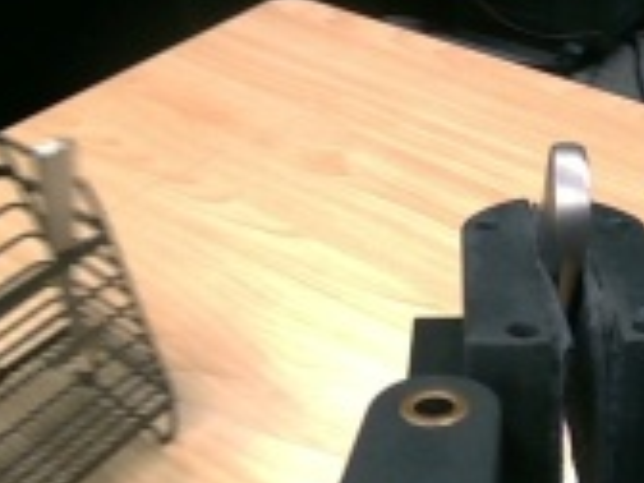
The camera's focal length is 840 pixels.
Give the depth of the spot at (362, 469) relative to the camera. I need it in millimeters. About 62 mm from the camera.
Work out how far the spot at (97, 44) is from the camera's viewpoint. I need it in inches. 61.1 in or so.
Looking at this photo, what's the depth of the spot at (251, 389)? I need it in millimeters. About 423 mm.
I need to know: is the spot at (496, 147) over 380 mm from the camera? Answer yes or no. Yes
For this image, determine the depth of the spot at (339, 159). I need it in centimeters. Around 56.3 cm.
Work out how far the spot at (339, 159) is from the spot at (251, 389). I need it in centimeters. Straight line: 19.4 cm.
